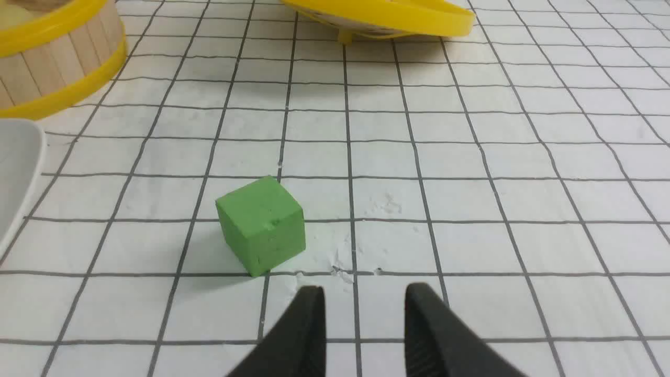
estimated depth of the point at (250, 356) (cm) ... 8.2
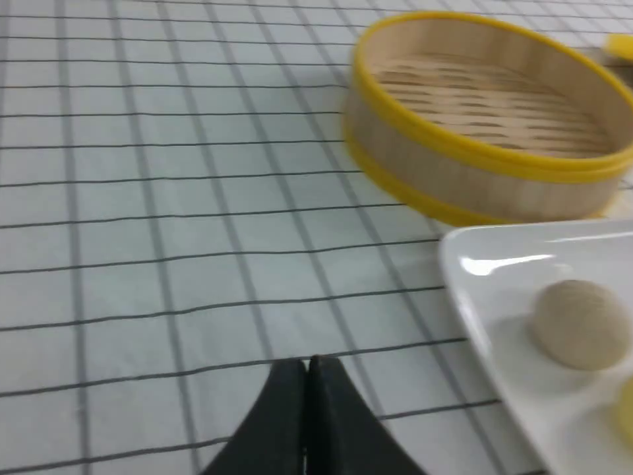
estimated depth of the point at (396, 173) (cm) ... 44.4
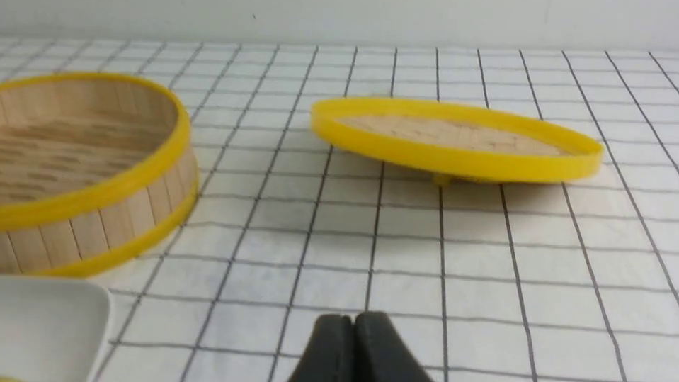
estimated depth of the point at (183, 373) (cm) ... 36.4
